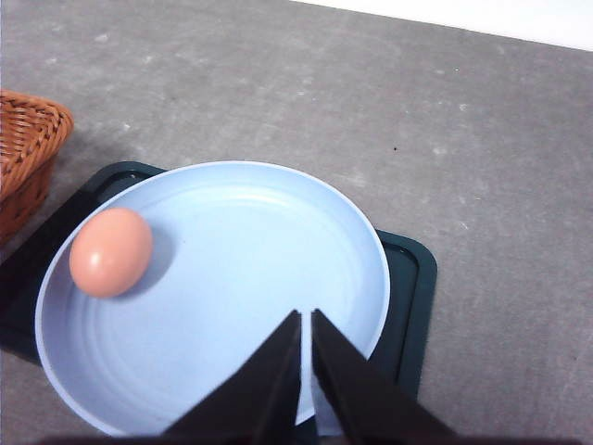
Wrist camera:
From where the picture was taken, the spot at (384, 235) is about 30.3 centimetres away.
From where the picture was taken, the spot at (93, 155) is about 35.7 centimetres away.
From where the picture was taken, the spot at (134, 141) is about 37.3 centimetres away.
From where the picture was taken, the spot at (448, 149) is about 38.8 centimetres away.
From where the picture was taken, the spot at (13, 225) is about 28.6 centimetres away.
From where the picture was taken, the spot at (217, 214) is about 30.4 centimetres away.
